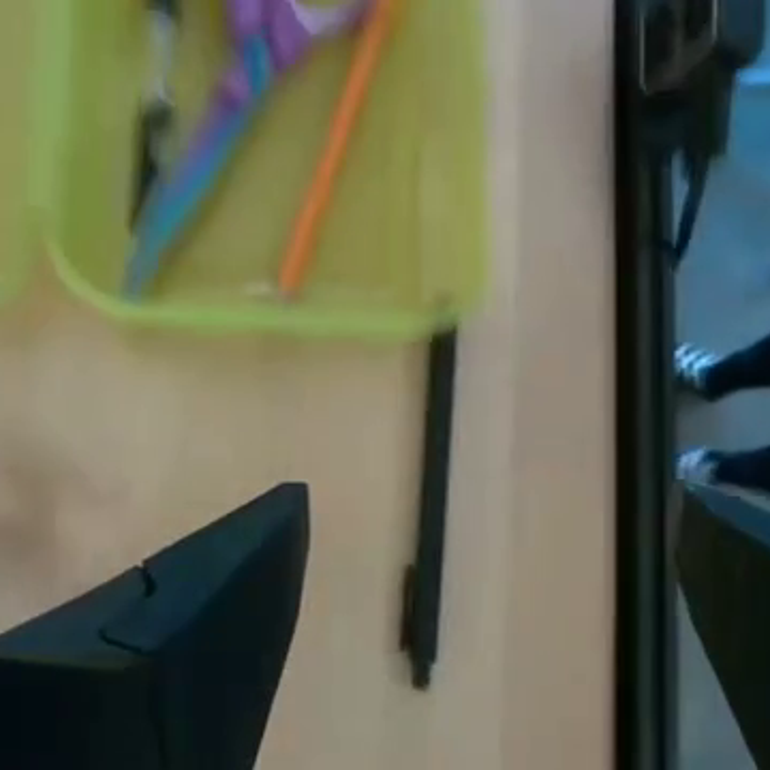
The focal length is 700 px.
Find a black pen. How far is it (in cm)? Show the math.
Pixel: (433, 503)
Opposite edges: (415, 687), (439, 335)
Size in the image = √((439 - 415)² + (687 - 335)²) = 353 px
Physical size ≈ 13.0 cm
Depth = focal length × physical size / size in the image = 700 × 13.0 / 353 = 25.8 cm
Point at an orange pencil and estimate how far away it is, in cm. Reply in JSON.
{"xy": [334, 148], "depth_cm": 26.1}
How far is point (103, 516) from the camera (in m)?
0.226
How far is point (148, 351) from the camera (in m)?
0.238
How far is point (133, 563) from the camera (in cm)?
22.7
